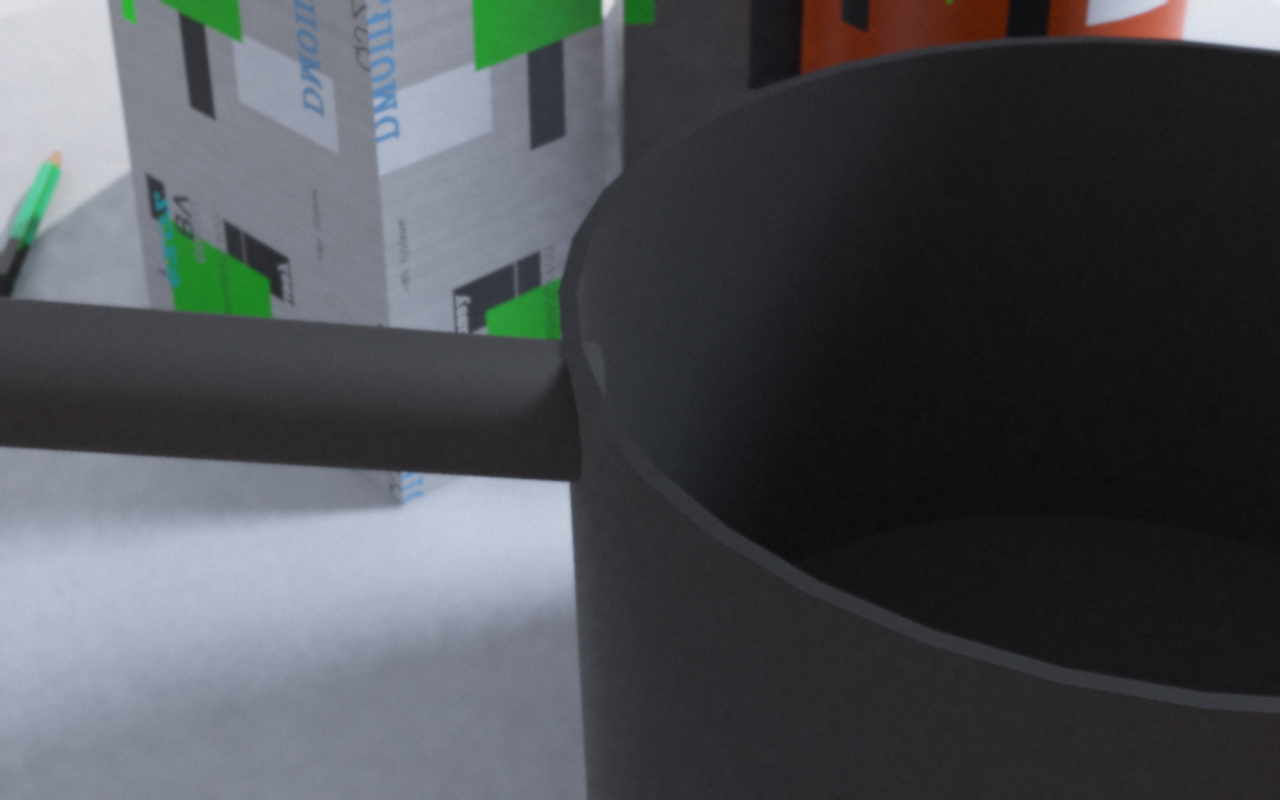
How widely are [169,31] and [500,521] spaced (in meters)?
0.131

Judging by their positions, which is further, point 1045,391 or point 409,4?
point 1045,391

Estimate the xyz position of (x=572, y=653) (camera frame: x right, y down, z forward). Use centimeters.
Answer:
(-1.4, 5.2, 45.7)

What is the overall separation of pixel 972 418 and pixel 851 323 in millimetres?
41

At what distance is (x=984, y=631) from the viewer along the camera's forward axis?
45.6 cm

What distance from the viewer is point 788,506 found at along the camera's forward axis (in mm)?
466

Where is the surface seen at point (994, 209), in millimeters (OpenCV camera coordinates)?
(72, -38, 450)

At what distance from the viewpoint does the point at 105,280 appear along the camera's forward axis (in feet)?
1.921

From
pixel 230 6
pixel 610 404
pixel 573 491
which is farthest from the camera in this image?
pixel 230 6

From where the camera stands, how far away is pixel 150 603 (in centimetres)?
47.1

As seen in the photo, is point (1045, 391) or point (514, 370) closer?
point (514, 370)

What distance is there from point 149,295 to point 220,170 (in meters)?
0.063

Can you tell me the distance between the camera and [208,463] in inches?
20.26

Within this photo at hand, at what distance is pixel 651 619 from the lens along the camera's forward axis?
0.322 metres

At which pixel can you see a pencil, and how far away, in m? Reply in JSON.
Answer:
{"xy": [28, 222], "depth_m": 0.598}

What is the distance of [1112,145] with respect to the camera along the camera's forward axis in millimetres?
443

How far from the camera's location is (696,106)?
58.2 centimetres

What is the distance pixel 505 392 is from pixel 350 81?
13.8 cm
